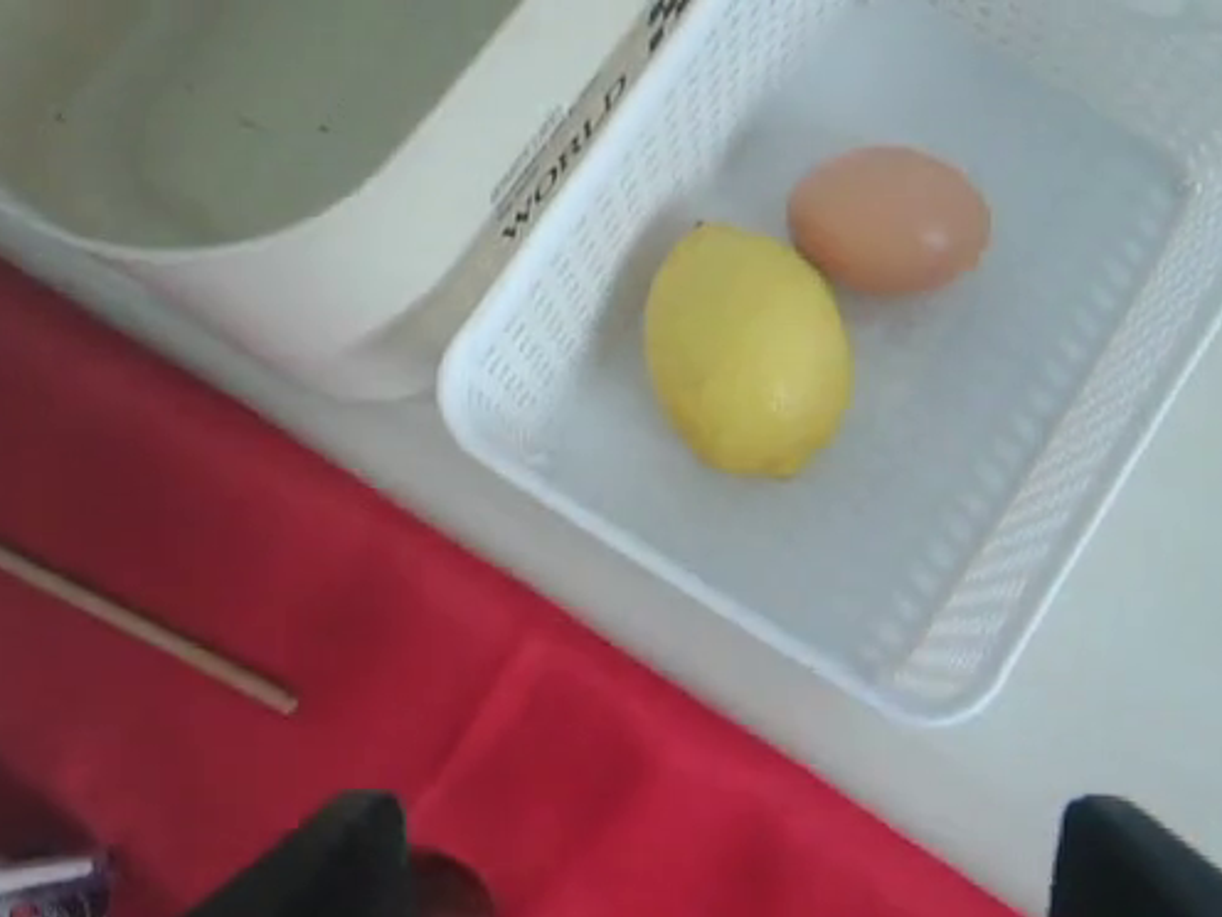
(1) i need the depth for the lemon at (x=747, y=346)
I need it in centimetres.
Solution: 31.4 cm
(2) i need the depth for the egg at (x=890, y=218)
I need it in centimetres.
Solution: 33.5 cm
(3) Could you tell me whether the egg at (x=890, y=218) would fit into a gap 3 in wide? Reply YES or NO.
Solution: YES
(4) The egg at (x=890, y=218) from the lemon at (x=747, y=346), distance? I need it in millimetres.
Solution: 59 mm
